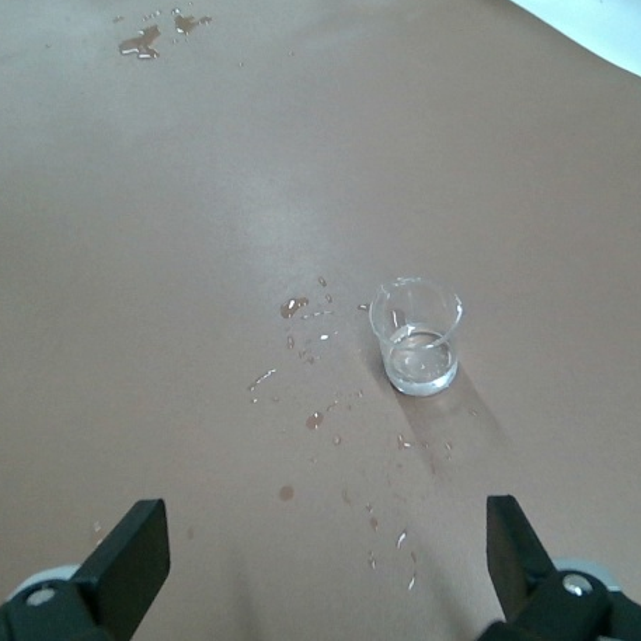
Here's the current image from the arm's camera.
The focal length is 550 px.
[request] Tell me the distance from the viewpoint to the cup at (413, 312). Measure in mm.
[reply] Looks like 365 mm.
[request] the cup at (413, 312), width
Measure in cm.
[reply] 4.8 cm
